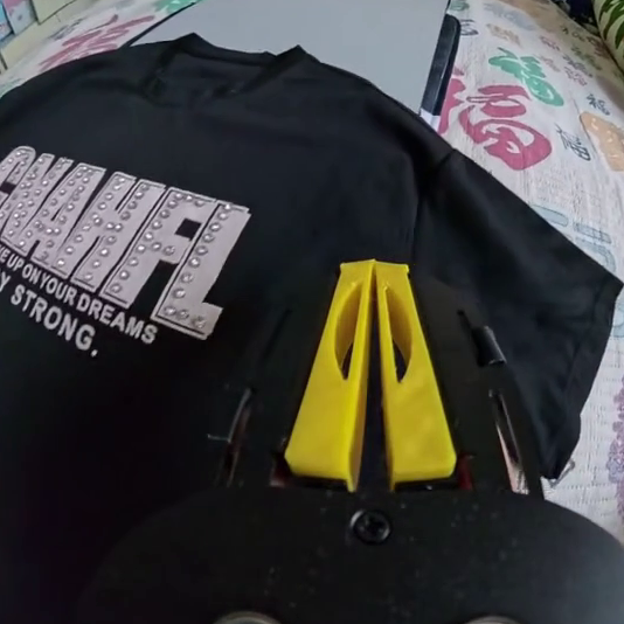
How far does the camera sit from the surface at x=264, y=271 (inches)? Answer in a sentence. Looking through the camera, the surface at x=264, y=271 is about 15.0 inches away.
How far does the camera sit from the surface at x=573, y=335 (inches)? Answer in a sentence. Looking through the camera, the surface at x=573, y=335 is about 14.7 inches away.
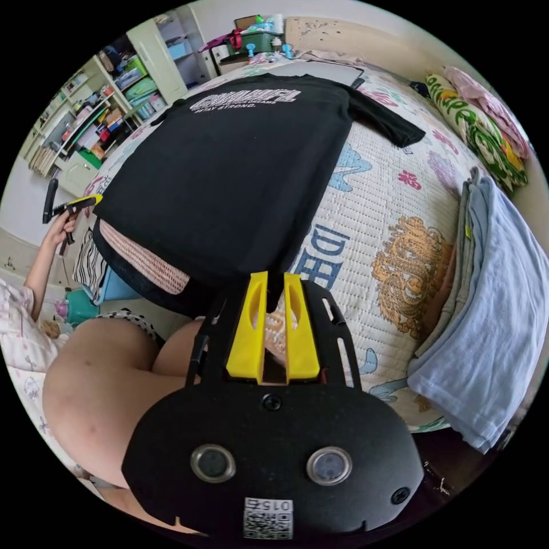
How far does the camera sit from the surface at x=197, y=247 (inches)? Answer in a sentence. Looking through the camera, the surface at x=197, y=247 is about 13.9 inches away.
How far does the camera sit from the surface at x=213, y=156 (inches)? Answer in a sentence. Looking through the camera, the surface at x=213, y=156 is about 15.0 inches away.
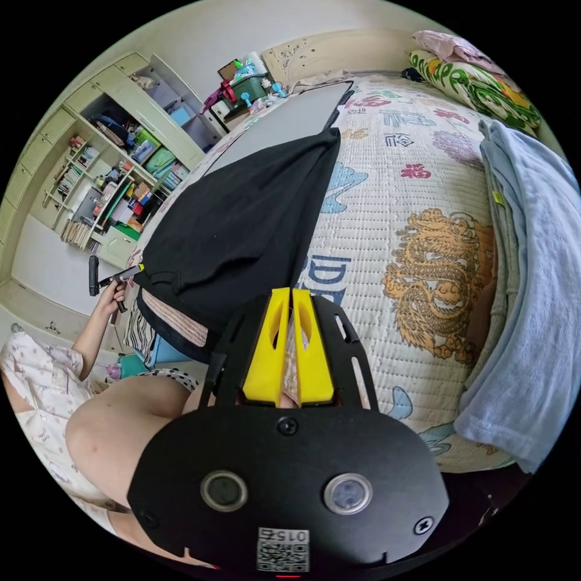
How far does the camera sit from the surface at x=376, y=251 (inches)? Answer in a sentence. Looking through the camera, the surface at x=376, y=251 is about 13.0 inches away.
How far does the camera sit from the surface at x=301, y=182 (inches)? Answer in a sentence. Looking through the camera, the surface at x=301, y=182 is about 17.4 inches away.
